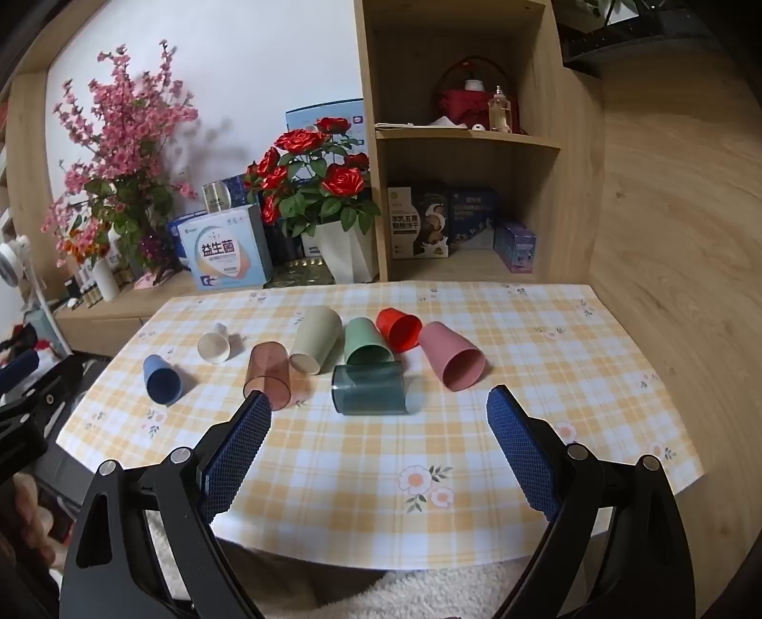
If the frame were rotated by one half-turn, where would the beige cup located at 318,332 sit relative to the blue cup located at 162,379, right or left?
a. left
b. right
a.

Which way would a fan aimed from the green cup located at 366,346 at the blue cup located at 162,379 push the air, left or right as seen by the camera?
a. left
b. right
a.

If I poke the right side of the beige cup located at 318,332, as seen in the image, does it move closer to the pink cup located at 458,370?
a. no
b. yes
a.

